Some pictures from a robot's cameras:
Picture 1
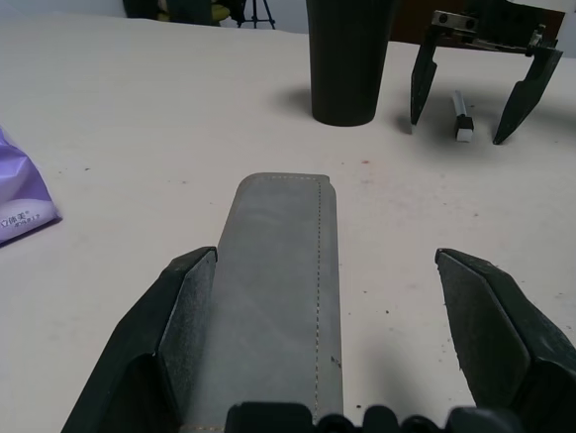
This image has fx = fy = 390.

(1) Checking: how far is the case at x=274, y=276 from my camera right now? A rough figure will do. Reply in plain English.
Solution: Somewhere near 6 inches.
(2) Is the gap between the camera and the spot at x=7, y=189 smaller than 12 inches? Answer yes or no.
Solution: yes
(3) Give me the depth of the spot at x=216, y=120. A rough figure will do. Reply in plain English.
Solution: It's about 14 inches away.
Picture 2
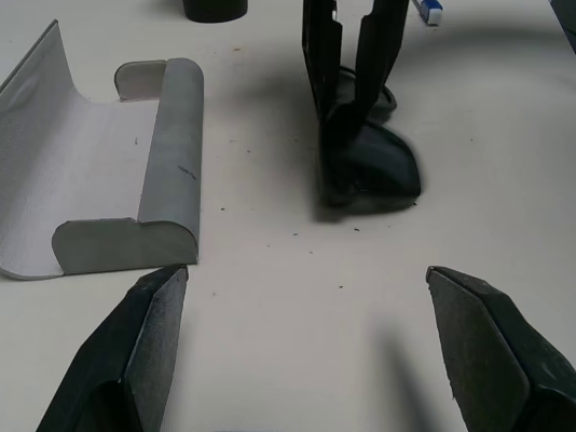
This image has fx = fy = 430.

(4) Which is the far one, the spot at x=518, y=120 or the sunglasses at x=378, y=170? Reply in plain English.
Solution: That would be the spot at x=518, y=120.
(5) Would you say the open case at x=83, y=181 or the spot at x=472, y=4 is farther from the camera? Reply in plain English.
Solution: My answer is the spot at x=472, y=4.
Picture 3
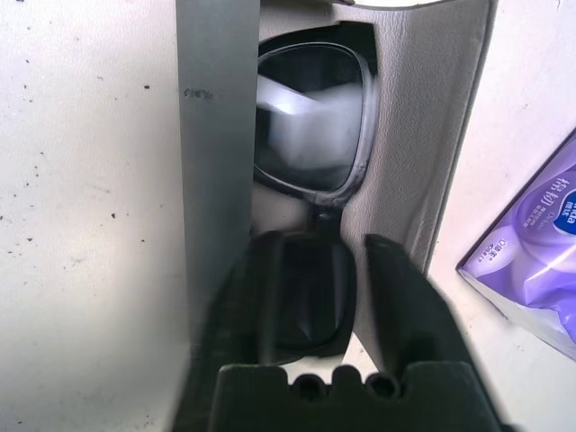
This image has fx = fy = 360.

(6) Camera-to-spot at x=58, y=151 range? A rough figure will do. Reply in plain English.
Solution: Looks like 5 inches.
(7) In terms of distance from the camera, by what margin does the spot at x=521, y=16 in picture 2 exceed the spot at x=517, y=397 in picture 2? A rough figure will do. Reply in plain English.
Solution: The spot at x=521, y=16 in picture 2 sits 12 inches further back.
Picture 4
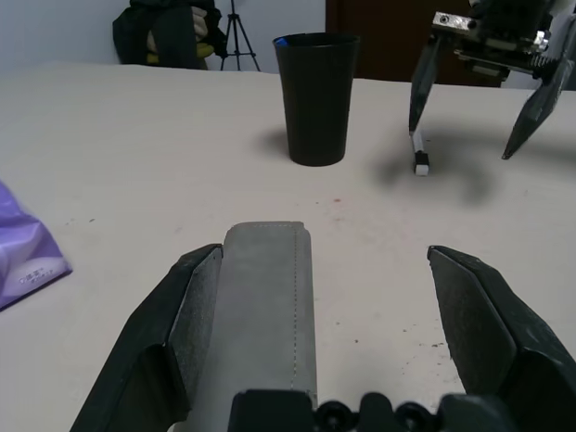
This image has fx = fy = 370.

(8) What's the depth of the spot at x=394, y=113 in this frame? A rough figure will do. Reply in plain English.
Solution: Its depth is about 19 inches.
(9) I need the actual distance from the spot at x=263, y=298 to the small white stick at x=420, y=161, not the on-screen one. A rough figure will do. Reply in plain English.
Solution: It's about 9 inches.
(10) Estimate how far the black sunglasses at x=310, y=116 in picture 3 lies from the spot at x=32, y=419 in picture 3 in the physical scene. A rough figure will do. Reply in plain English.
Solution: Somewhere around 7 inches.
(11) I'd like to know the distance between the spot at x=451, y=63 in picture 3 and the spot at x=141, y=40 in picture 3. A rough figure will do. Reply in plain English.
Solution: About 4 inches apart.
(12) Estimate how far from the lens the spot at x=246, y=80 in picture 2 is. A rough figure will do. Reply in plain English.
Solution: Approximately 12 inches.
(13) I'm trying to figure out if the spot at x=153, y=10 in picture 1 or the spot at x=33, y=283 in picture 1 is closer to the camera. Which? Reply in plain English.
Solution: The spot at x=33, y=283 in picture 1 is the nearer one.
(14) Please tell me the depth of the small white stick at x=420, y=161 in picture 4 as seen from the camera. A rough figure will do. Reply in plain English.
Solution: The camera is 14 inches from the small white stick at x=420, y=161 in picture 4.
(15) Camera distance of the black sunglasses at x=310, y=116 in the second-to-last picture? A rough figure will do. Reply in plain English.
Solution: 5 inches.
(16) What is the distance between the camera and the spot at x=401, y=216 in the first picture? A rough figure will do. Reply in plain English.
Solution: Around 9 inches.
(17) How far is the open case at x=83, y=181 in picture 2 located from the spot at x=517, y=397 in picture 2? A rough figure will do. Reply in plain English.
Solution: It comes to 8 inches.
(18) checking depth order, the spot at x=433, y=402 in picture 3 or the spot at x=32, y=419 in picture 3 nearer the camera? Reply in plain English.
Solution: The spot at x=433, y=402 in picture 3 is the nearer one.
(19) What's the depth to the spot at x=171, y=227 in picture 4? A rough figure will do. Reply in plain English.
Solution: Maybe 12 inches.
